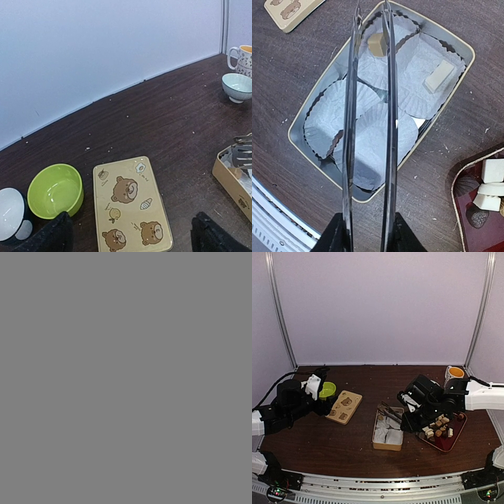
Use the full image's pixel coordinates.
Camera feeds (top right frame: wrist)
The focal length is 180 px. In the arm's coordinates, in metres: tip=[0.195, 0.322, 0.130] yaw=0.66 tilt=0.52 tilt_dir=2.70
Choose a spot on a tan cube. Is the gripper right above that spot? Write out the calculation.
Tan cube: at (377, 44)
Where the gripper would land: (392, 174)
Offset right in the picture ≈ -0.008 m
Offset up in the picture ≈ 0.148 m
Picture right, in the arm's axes = (cos(yaw), sin(yaw)) = (cos(0.66), sin(0.66)) = (0.790, 0.613)
Picture up, in the arm's axes = (-sin(yaw), cos(yaw)) = (-0.613, 0.790)
Move = offset right × picture right + offset up × picture up = -0.008 × (0.790, 0.613) + 0.148 × (-0.613, 0.790) = (-0.097, 0.112) m
New position = tip + move = (0.195, 0.322) + (-0.097, 0.112) = (0.098, 0.434) m
Distance to move = √((-0.097)² + 0.112²) = 0.148 m
Lined up (within 0.02 m)? 0.148 ≥ 0.02, so no
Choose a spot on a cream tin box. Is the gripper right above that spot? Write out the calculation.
Cream tin box: at (307, 118)
Where the gripper would land: (392, 174)
Offset right in the picture ≈ -0.093 m
Offset up in the picture ≈ 0.069 m
Picture right, in the arm's axes = (cos(yaw), sin(yaw)) = (cos(0.66), sin(0.66)) = (0.790, 0.613)
Picture up, in the arm's axes = (-sin(yaw), cos(yaw)) = (-0.613, 0.790)
Move = offset right × picture right + offset up × picture up = -0.093 × (0.790, 0.613) + 0.069 × (-0.613, 0.790) = (-0.116, -0.002) m
New position = tip + move = (0.195, 0.322) + (-0.116, -0.002) = (0.079, 0.320) m
Distance to move = √((-0.116)² + (-0.002)²) = 0.116 m
Lined up (within 0.02 m)? 0.116 ≥ 0.02, so no
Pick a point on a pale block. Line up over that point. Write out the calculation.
Pale block: at (439, 77)
Where the gripper would land: (392, 174)
Offset right in the picture ≈ 0.056 m
Offset up in the picture ≈ 0.107 m
Picture right, in the arm's axes = (cos(yaw), sin(yaw)) = (cos(0.66), sin(0.66)) = (0.790, 0.613)
Picture up, in the arm's axes = (-sin(yaw), cos(yaw)) = (-0.613, 0.790)
Move = offset right × picture right + offset up × picture up = 0.056 × (0.790, 0.613) + 0.107 × (-0.613, 0.790) = (-0.021, 0.119) m
New position = tip + move = (0.195, 0.322) + (-0.021, 0.119) = (0.174, 0.441) m
Distance to move = √((-0.021)² + 0.119²) = 0.121 m
Lined up before the move (within 0.02 m)? 0.121 ≥ 0.02, so no
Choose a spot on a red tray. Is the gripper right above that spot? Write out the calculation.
Red tray: at (491, 233)
Where the gripper would land: (392, 174)
Offset right in the picture ≈ 0.142 m
Offset up in the picture ≈ -0.093 m
Picture right, in the arm's axes = (cos(yaw), sin(yaw)) = (cos(0.66), sin(0.66)) = (0.790, 0.613)
Picture up, in the arm's axes = (-sin(yaw), cos(yaw)) = (-0.613, 0.790)
Move = offset right × picture right + offset up × picture up = 0.142 × (0.790, 0.613) + (-0.093) × (-0.613, 0.790) = (0.169, 0.014) m
New position = tip + move = (0.195, 0.322) + (0.169, 0.014) = (0.364, 0.336) m
Distance to move = √(0.169² + 0.014²) = 0.170 m
Lined up (within 0.02 m)? 0.170 ≥ 0.02, so no
